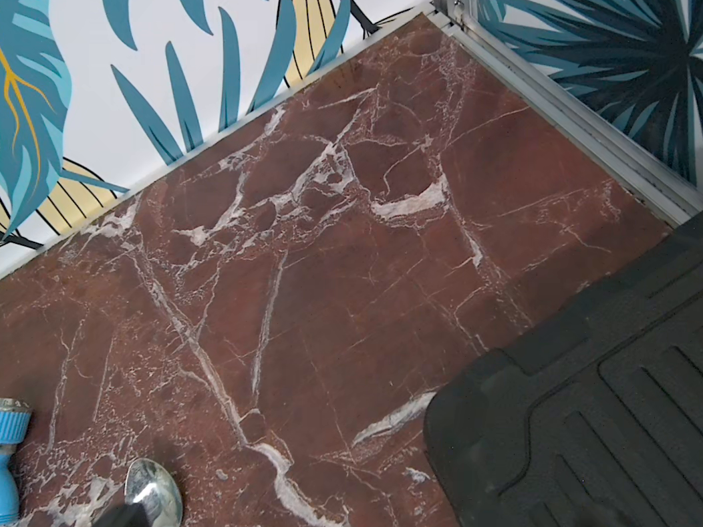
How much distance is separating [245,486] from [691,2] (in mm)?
411

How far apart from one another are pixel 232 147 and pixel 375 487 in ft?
1.090

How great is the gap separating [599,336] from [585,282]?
102mm

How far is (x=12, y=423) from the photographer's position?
13.82 inches

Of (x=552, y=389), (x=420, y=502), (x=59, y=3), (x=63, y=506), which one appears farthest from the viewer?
(x=59, y=3)

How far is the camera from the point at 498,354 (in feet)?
0.718

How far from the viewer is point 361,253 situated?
0.360 metres

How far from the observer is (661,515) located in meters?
0.172

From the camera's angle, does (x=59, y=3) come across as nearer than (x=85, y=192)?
Yes

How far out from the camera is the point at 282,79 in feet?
1.646

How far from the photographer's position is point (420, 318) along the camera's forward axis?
0.320m

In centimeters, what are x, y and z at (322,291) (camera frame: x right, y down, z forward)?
(-2.3, 2.1, 35.4)

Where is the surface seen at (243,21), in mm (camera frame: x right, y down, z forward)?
(-106, -222, 445)

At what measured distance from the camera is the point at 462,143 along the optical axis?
0.382m

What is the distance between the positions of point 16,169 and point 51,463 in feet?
0.867

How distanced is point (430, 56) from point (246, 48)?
18.7 centimetres

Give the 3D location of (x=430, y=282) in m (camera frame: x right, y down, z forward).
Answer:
(0.059, 0.013, 0.331)

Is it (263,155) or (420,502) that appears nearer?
(420,502)

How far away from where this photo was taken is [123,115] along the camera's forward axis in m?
0.453

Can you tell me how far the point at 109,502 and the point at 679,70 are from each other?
19.62 inches

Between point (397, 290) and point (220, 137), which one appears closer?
point (397, 290)

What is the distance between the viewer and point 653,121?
1.195 ft

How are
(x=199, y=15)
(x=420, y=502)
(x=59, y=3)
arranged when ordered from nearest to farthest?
(x=420, y=502) < (x=59, y=3) < (x=199, y=15)
